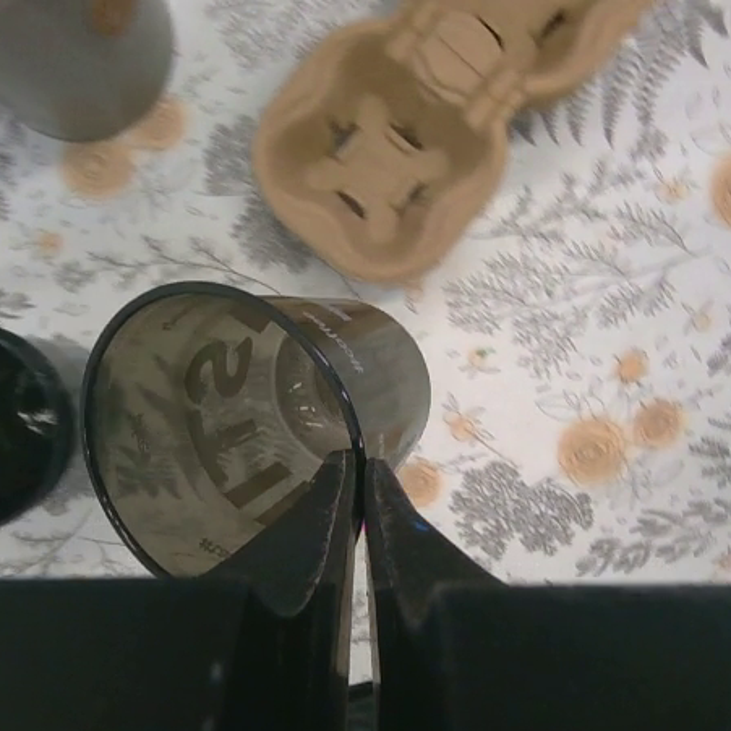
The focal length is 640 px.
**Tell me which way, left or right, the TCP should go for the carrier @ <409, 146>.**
right

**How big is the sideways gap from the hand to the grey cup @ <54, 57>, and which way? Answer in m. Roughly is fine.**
left 0.13 m

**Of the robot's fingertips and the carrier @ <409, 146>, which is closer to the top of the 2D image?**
the carrier @ <409, 146>

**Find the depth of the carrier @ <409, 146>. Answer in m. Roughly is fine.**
about 0.33 m

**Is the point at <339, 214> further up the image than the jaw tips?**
yes

